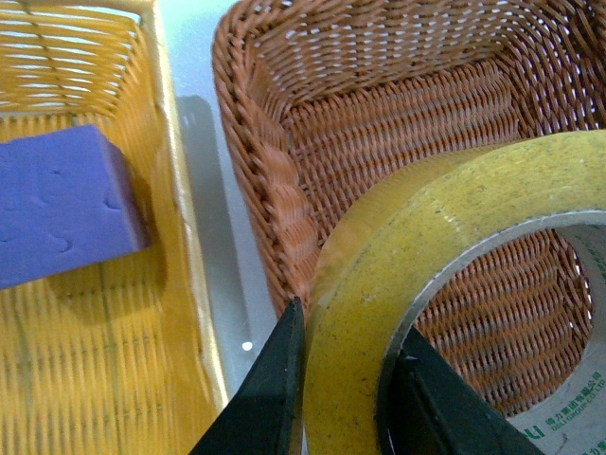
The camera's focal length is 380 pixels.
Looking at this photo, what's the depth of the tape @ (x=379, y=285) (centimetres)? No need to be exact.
about 7 centimetres
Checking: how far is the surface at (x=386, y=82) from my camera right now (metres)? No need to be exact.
about 0.25 metres
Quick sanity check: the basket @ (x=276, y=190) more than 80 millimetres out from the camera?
yes
